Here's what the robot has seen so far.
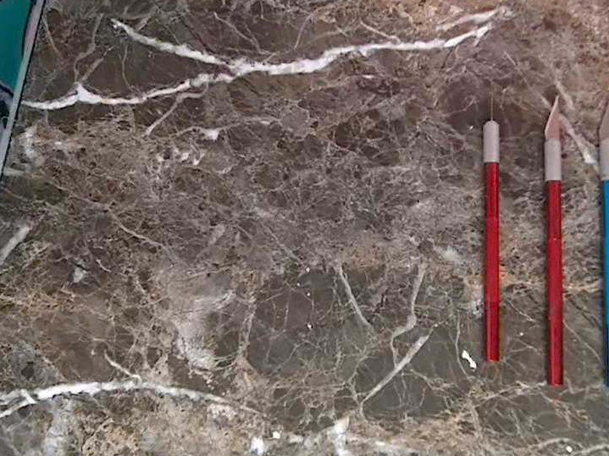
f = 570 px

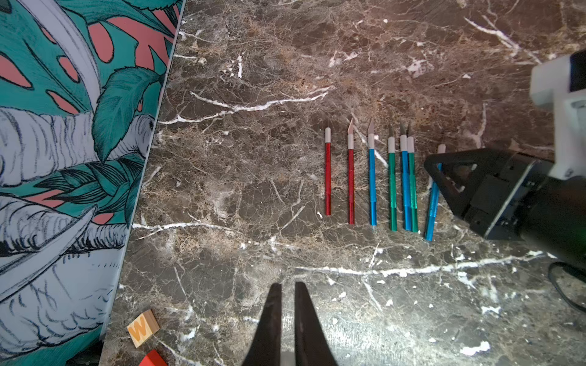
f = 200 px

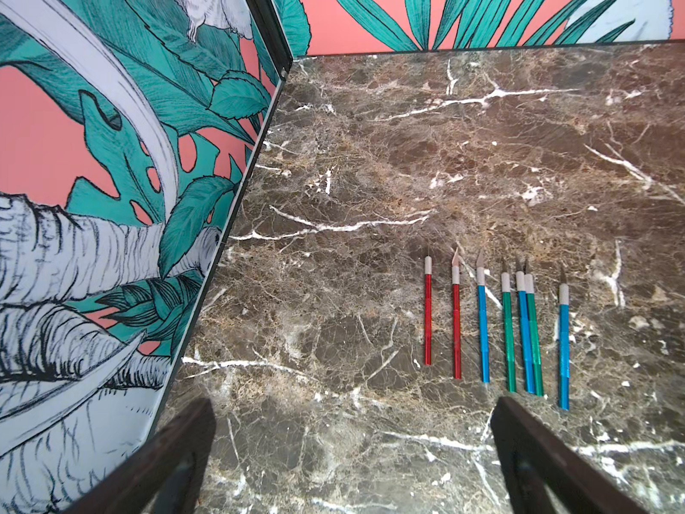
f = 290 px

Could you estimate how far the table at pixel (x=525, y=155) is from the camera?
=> 367 mm.
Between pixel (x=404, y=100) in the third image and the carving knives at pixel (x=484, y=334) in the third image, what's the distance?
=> 342 mm.
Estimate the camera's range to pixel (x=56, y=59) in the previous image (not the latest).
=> 253 mm.
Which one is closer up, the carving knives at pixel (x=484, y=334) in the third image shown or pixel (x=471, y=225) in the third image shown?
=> The carving knives at pixel (x=484, y=334) in the third image shown.
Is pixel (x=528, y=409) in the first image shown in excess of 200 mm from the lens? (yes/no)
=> Yes.
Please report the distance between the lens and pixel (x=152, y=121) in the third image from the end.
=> 354 mm.
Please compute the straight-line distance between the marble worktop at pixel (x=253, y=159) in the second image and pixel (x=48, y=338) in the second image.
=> 357 mm.
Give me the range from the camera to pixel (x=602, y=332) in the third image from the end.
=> 254 mm.
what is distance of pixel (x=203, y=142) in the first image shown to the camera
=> 341 mm.
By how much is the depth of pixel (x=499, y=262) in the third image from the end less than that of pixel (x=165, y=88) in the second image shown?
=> 83 mm.
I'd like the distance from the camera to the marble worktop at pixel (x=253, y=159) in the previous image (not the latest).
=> 309 mm.
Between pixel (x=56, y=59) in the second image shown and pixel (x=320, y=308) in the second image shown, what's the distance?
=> 438 mm.
